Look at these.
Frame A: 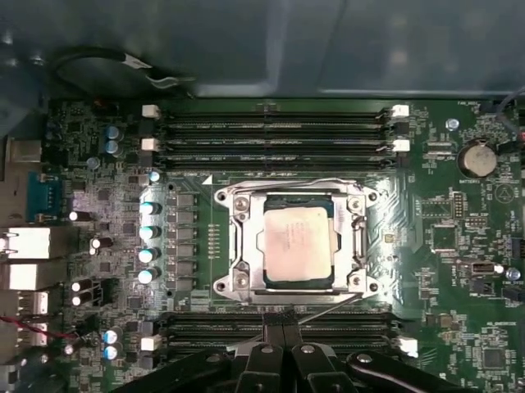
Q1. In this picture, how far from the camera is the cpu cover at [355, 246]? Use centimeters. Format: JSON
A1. {"result_cm": 19.6}

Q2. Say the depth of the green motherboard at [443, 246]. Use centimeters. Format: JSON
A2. {"result_cm": 20.2}

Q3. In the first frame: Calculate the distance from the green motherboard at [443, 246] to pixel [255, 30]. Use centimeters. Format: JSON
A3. {"result_cm": 16.7}

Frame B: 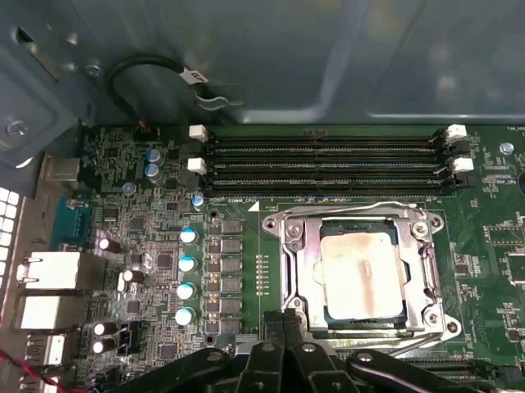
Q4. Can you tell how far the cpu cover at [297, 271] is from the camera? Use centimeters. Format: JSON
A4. {"result_cm": 17.0}

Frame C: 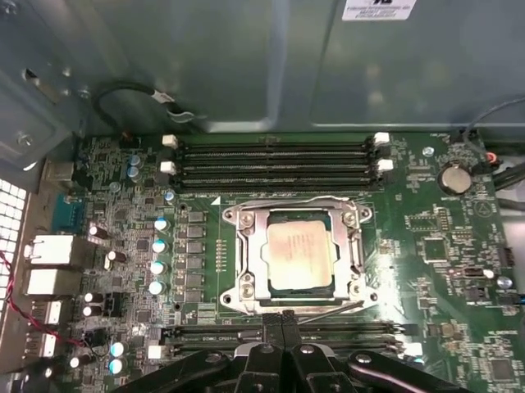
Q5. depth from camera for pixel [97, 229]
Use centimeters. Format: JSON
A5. {"result_cm": 21.1}

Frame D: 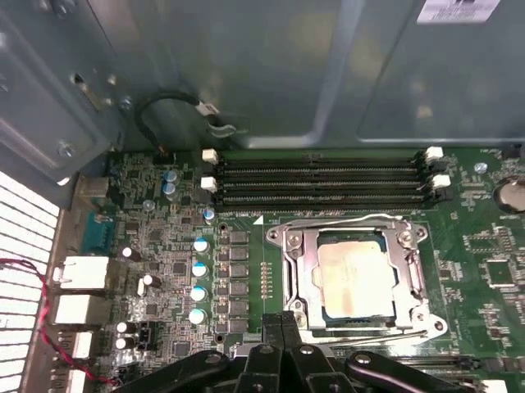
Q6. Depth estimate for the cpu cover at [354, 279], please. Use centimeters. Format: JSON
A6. {"result_cm": 18.8}

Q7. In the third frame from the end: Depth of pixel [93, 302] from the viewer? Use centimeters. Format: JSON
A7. {"result_cm": 17.0}

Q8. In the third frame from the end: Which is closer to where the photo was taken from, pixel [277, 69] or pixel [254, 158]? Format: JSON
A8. {"result": "pixel [277, 69]"}

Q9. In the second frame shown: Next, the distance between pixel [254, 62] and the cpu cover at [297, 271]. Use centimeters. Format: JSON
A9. {"result_cm": 10.6}

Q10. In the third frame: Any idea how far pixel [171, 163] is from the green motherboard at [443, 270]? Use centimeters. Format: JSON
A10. {"result_cm": 19.4}

